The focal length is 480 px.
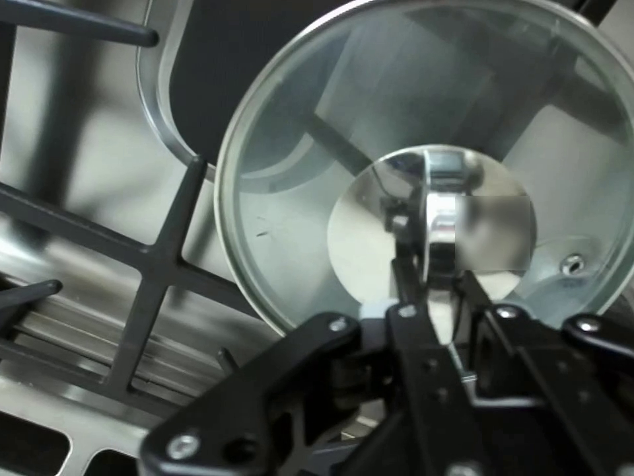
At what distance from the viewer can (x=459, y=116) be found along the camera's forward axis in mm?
189

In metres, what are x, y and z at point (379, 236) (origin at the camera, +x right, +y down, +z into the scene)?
(0.024, -0.001, 0.183)

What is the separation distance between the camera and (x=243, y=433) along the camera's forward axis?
8.7cm

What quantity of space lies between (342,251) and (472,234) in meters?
0.05

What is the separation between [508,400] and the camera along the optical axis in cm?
9.6

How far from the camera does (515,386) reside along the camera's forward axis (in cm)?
10.1

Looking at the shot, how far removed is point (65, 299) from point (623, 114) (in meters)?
0.30

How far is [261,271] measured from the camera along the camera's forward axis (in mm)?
208

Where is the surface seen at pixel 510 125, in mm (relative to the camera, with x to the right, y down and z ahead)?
(76, -44, 188)

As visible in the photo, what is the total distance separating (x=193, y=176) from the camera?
0.703ft

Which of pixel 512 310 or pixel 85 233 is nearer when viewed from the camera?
pixel 512 310

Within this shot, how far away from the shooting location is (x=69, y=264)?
0.30m

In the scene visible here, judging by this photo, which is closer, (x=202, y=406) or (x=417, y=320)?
(x=202, y=406)

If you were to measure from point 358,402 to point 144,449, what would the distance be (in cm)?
5.9

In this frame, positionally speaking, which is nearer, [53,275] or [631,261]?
[631,261]

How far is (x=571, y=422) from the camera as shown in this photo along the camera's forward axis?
0.08m
